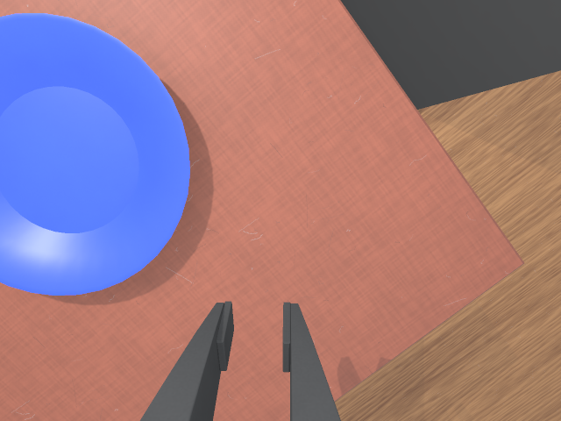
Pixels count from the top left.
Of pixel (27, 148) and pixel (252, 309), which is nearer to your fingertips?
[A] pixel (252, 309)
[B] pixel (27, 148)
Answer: A
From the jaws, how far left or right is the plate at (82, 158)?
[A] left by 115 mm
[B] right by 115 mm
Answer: A
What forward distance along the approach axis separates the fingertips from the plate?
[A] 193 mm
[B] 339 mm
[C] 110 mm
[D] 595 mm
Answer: C
